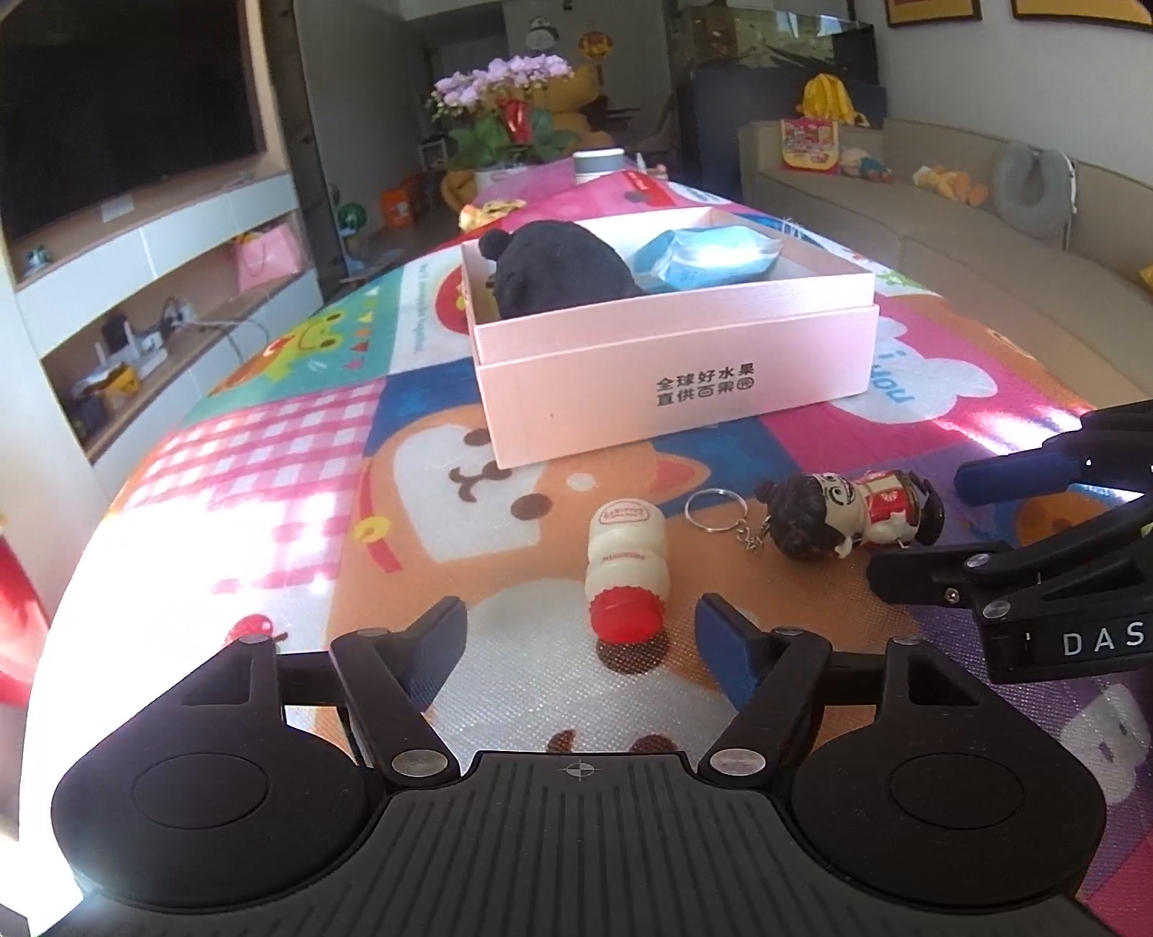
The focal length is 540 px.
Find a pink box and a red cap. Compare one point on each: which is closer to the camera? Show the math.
Pink box: at (582, 378), depth: about 22.1 cm
Red cap: at (626, 613), depth: about 15.1 cm
Comparison: 15.1 < 22.1
Answer: red cap
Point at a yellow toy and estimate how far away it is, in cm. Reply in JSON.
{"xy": [950, 184], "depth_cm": 121.4}
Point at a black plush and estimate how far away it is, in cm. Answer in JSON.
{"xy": [554, 264], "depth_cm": 24.3}
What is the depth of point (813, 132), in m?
1.604
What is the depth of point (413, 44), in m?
3.974
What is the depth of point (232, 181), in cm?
174.8
